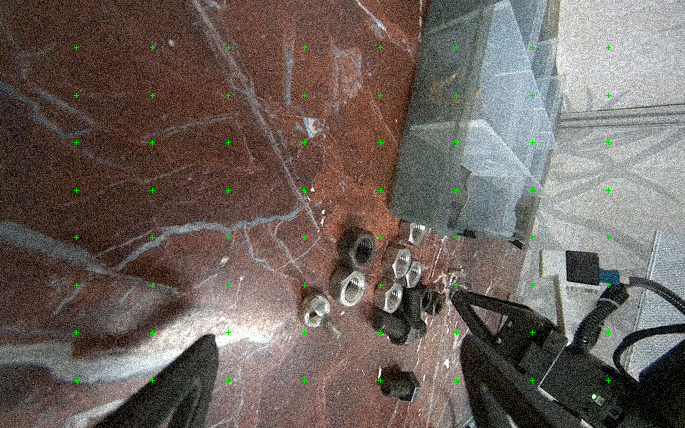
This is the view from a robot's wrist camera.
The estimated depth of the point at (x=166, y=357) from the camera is 0.105 m.
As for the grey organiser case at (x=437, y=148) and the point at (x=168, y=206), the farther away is the grey organiser case at (x=437, y=148).
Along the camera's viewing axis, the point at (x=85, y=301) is 0.085 m out.
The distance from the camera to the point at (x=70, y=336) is 0.083 m.
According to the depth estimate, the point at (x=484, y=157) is 0.212 m from the camera.
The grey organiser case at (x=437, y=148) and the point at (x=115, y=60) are 0.160 m apart.
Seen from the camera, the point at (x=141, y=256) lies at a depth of 0.093 m.
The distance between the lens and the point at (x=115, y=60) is 0.079 m.
